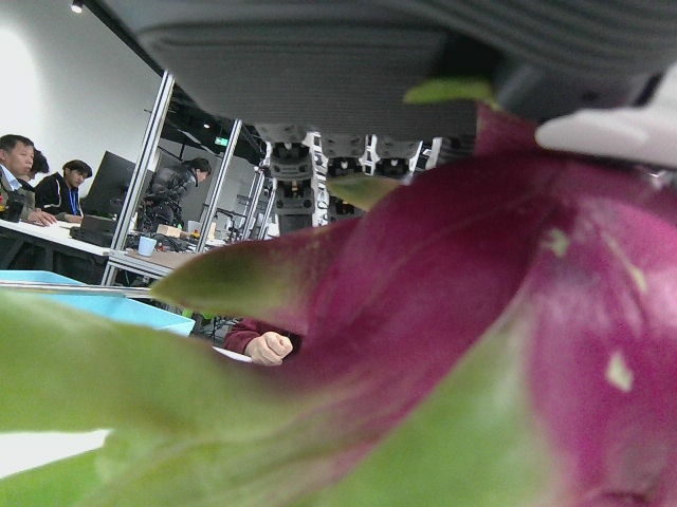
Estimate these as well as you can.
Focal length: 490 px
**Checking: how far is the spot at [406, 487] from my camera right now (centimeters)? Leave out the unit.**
7.1

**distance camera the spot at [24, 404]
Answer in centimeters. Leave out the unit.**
7.4

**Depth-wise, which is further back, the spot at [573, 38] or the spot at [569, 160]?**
spot at [569, 160]

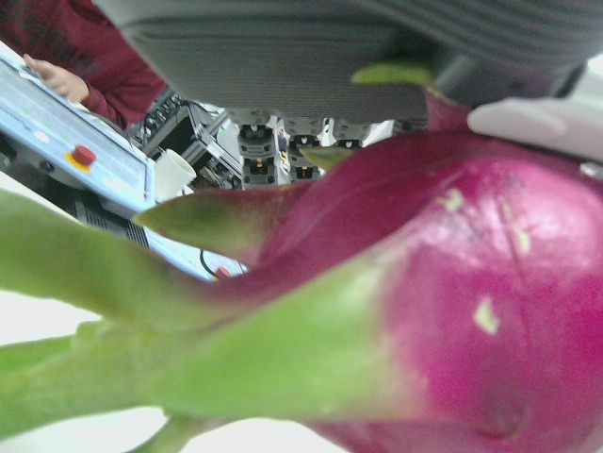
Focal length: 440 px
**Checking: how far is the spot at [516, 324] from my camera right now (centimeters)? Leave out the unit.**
7.3

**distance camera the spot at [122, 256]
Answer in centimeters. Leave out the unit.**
8.5

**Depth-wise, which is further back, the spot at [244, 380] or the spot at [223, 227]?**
spot at [223, 227]

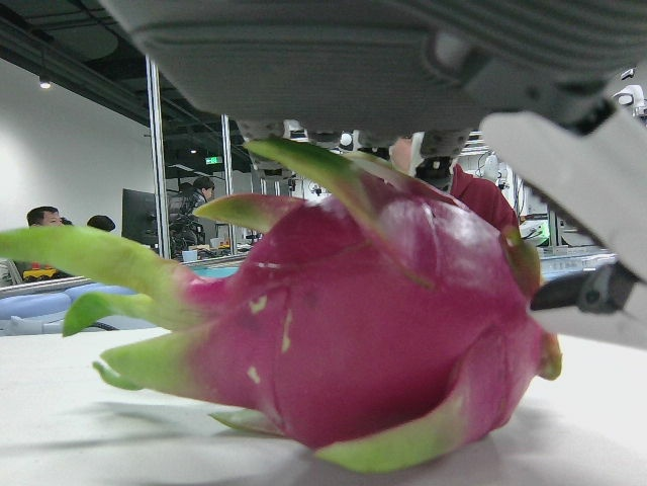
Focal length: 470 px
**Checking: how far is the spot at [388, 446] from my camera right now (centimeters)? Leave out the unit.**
13.0

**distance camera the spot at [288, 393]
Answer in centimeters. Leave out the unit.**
12.8

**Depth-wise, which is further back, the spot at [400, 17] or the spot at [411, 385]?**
spot at [411, 385]

